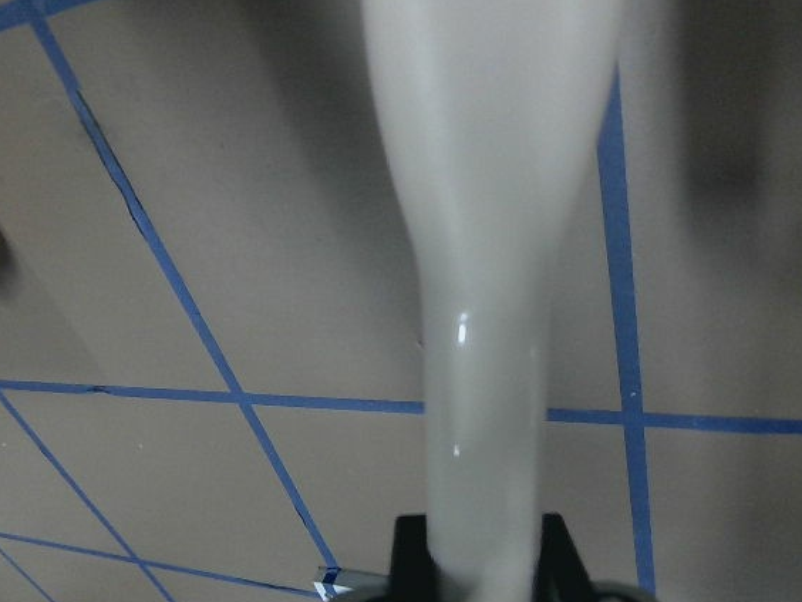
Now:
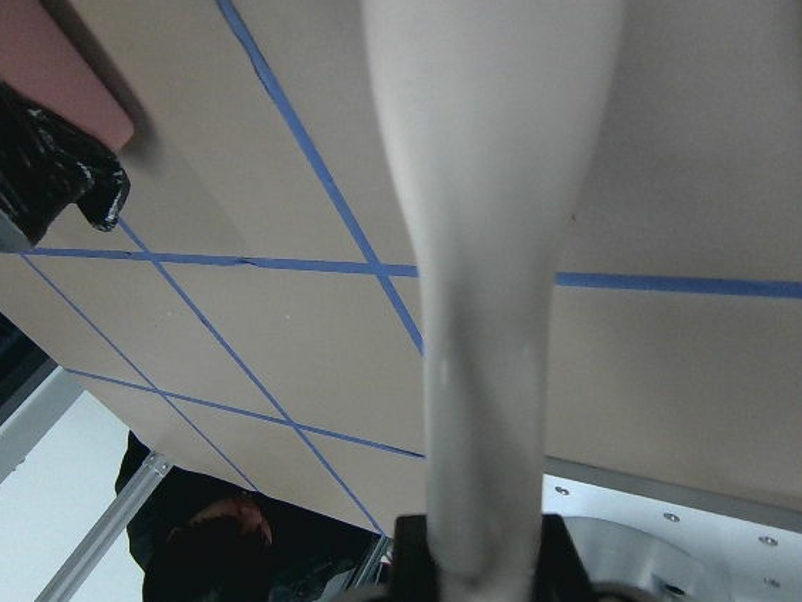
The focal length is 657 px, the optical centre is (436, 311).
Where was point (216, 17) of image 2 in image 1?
[94, 164]
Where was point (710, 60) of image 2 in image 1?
hidden
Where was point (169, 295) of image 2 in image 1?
[7, 424]
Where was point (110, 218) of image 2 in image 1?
out of view
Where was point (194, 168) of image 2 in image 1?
[53, 298]
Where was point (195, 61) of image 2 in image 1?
[67, 200]
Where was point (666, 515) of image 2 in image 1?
out of view
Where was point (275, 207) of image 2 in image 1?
[138, 337]
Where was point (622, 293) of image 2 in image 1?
hidden
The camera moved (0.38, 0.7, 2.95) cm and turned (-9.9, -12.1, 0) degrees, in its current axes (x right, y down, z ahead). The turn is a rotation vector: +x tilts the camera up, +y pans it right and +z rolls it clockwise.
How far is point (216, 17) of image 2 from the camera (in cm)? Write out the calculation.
Match in image 1: (94, 164)
Lens distortion: small
Corrected for the turn = (94, 164) rotated by (9.9, 12.1, 0) degrees = (242, 56)
Disparity in y = 56 - 17 = 39 px
Pixels from centre = 56 - 311 = -255 px
Depth = (focal length × move down - pixels from centre × move ahead) / disparity = (657 × 0.7 - (-255) × 2.95) / 39 = (459.9 - (-752.25)) / 39 = 1212.15 / 39 = 31.1 cm
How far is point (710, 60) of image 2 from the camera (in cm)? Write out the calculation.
Match in image 1: hidden, so can't triangulate
Depth ≈ 22.3 cm
